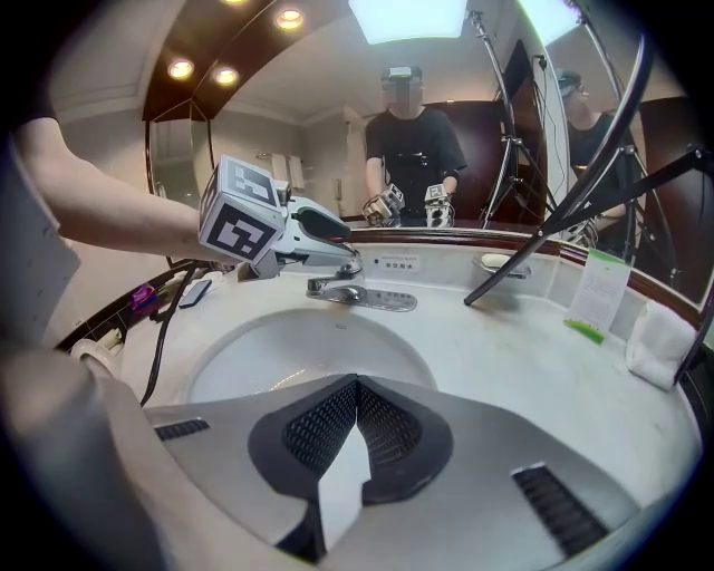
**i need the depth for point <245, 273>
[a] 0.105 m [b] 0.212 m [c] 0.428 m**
[b] 0.212 m

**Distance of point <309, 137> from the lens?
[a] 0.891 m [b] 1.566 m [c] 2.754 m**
[b] 1.566 m

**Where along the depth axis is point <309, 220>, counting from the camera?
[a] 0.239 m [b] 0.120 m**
[a] 0.239 m

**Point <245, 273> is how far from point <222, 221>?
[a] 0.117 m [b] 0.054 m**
[a] 0.117 m

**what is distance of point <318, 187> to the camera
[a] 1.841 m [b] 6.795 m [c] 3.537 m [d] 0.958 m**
[a] 1.841 m

